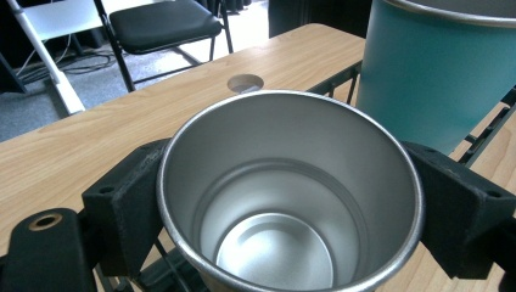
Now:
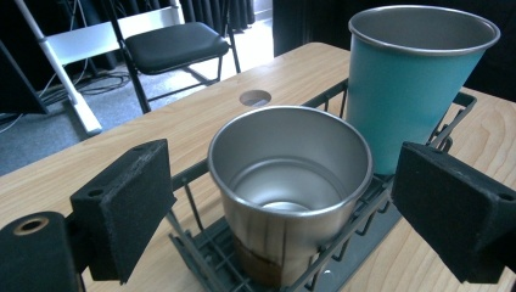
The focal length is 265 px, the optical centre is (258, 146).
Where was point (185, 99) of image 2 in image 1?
[165, 81]
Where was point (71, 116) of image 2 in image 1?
[52, 96]
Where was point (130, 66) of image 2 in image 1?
[114, 44]
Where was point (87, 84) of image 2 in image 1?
[70, 62]
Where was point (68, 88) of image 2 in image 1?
[49, 66]
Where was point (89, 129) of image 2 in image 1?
[72, 111]
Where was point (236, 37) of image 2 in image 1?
[230, 18]
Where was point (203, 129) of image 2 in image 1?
[184, 118]
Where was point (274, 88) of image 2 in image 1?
[267, 72]
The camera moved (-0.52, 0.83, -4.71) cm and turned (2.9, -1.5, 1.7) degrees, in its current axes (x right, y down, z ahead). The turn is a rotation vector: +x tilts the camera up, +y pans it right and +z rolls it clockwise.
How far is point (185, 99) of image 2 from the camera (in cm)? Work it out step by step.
Match in image 1: (165, 81)
Lens distortion: small
With the camera's turn undone = (165, 81) rotated by (-2.9, 1.5, -1.7) degrees = (172, 98)
Disparity in x = 172 - 185 = -13 px
Pixels from centre = 172 - 258 = -86 px
Depth = (focal length * move right - pixels from centre * move ahead) / disparity = (265 * (-0.52) - (-86) * (-4.71)) / (-13) = (-137.8 - 405.06) / (-13) = -542.86 / (-13) = 41.8 cm
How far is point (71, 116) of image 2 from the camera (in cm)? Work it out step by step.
Match in image 1: (52, 96)
Lens distortion: small
With the camera's turn undone = (52, 96) rotated by (-2.9, 1.5, -1.7) degrees = (63, 116)
Disparity in x = 63 - 71 = -8 px, too small to triangulate
Depth by eye ≈ 150.9 cm
